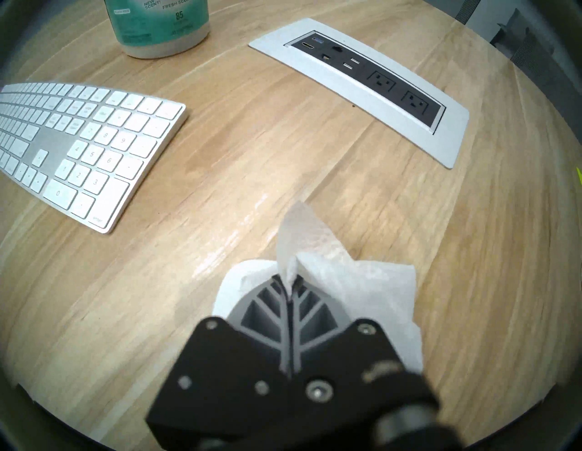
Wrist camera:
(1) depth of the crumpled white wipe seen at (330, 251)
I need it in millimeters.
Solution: I'd estimate 130 mm.
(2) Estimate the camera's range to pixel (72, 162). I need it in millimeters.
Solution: Its depth is about 138 mm.
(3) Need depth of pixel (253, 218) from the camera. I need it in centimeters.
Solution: I'd estimate 14.6 cm.
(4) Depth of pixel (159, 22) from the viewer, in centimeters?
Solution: I'd say 16.3 cm.
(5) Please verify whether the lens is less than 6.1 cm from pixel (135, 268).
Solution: no
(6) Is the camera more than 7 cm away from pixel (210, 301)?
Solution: yes
